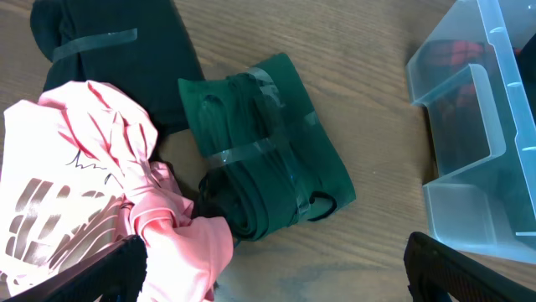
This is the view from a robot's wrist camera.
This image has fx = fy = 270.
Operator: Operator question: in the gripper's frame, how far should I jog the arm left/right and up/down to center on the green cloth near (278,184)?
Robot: right: 1 cm, down: 6 cm
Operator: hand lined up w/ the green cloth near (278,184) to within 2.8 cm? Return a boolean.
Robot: false
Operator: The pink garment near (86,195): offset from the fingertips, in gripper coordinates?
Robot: left: 15 cm, down: 6 cm, forward: 11 cm
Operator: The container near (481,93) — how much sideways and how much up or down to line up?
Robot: right: 17 cm, up: 2 cm
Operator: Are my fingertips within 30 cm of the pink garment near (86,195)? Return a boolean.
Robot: true
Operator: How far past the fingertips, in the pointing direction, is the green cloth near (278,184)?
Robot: 13 cm
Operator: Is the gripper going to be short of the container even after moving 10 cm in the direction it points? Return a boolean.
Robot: true
